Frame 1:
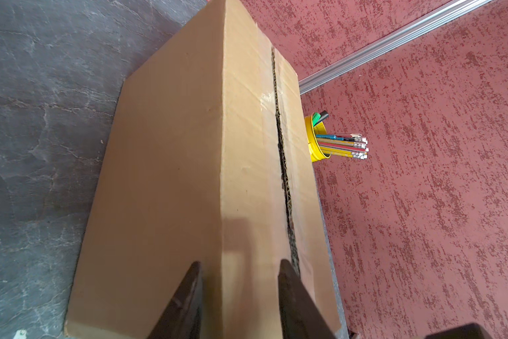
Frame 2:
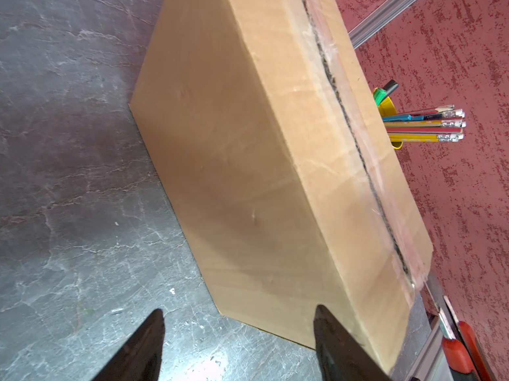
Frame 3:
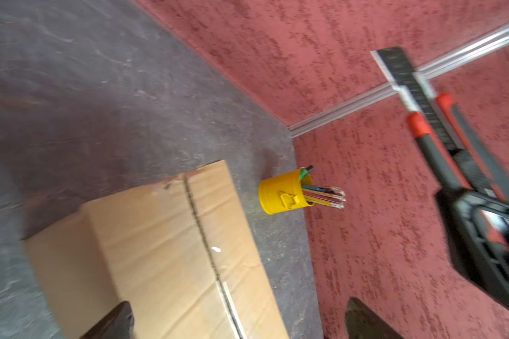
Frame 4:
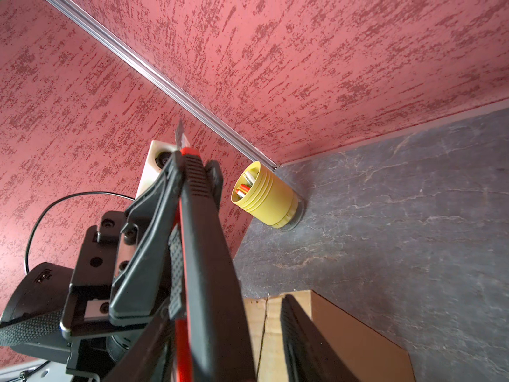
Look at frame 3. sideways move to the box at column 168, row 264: Left: 46 mm.
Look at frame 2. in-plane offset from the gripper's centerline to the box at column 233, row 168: Left: 2 mm, up: 40 mm.
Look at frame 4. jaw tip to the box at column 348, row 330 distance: 186 mm.
